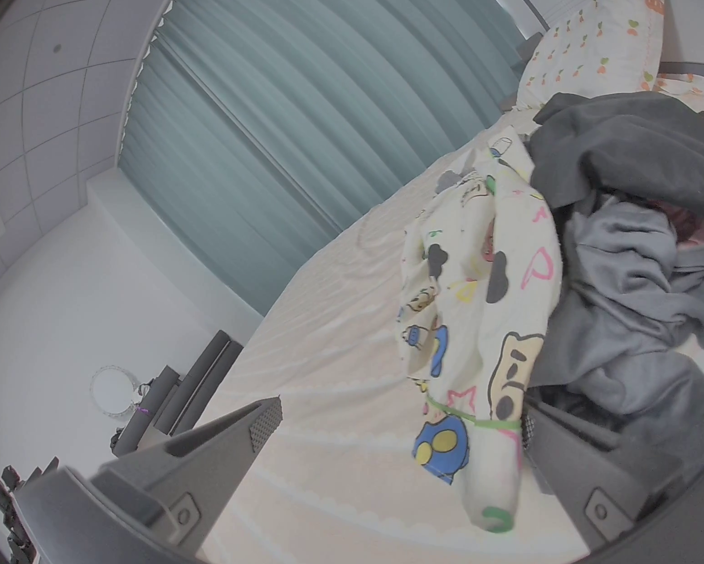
depth of the spot at column 284, row 427
I need it in centimetres.
35 centimetres
How far does the camera sit from the spot at column 287, row 385? I need it in centimetres.
45 centimetres
From the camera, how far is the spot at column 229, row 338? I need it in centimetres.
245 centimetres
Which of the spot at column 350, row 207 and the spot at column 358, row 85 is at the front, depth-wise?
The spot at column 358, row 85
